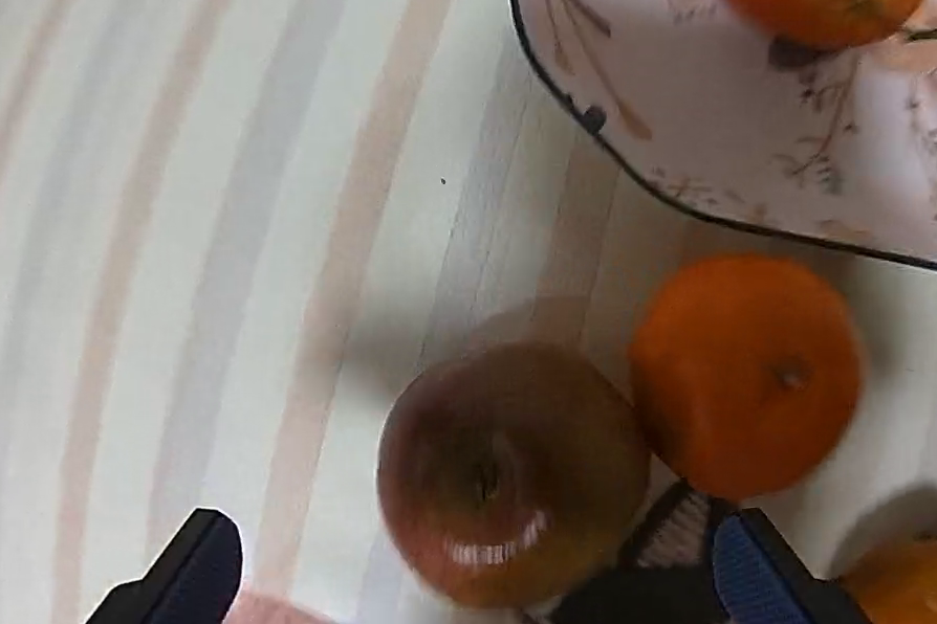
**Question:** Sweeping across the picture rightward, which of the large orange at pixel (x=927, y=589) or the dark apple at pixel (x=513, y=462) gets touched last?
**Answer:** The large orange

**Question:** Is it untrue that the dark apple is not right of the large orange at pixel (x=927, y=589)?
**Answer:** No

